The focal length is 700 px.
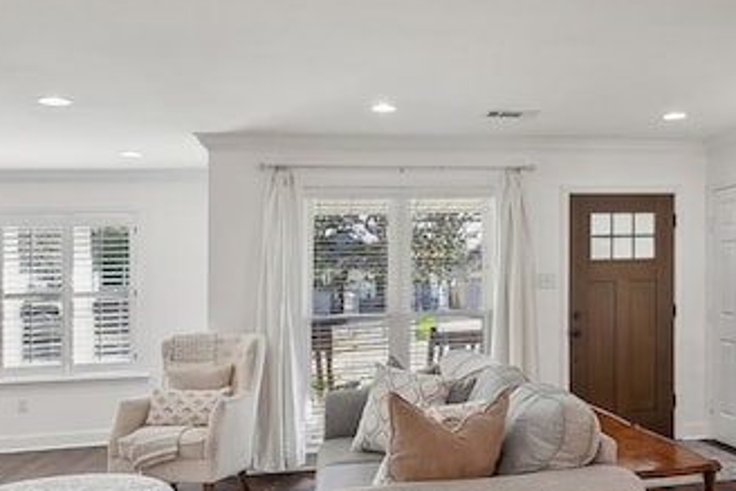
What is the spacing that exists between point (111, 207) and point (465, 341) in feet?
11.5

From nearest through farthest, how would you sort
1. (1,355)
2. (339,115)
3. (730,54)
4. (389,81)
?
(730,54) → (389,81) → (339,115) → (1,355)

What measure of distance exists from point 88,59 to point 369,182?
220 centimetres

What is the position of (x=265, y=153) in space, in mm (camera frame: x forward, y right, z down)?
(5427, -715, -670)

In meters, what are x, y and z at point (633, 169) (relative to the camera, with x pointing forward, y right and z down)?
(5.41, 2.15, -0.62)

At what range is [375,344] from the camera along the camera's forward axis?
540 centimetres

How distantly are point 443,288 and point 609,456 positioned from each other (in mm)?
3218

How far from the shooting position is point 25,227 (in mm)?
6786

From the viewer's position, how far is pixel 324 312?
17.7 feet

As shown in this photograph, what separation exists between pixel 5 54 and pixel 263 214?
6.58 ft

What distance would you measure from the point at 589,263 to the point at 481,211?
0.96 meters

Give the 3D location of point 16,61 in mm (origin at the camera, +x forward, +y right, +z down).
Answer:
(3806, -1663, -883)

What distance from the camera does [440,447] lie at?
220 cm

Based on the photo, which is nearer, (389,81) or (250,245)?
(389,81)

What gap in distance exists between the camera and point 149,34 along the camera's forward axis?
333 cm

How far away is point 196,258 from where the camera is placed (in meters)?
6.82

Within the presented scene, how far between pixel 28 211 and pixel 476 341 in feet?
13.7

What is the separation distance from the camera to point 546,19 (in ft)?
9.61

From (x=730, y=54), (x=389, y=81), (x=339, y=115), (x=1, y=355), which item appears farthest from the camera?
(x=1, y=355)

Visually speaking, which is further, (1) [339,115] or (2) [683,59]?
(1) [339,115]

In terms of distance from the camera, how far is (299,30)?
10.5 ft

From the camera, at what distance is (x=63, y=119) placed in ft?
16.4

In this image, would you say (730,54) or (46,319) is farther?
(46,319)
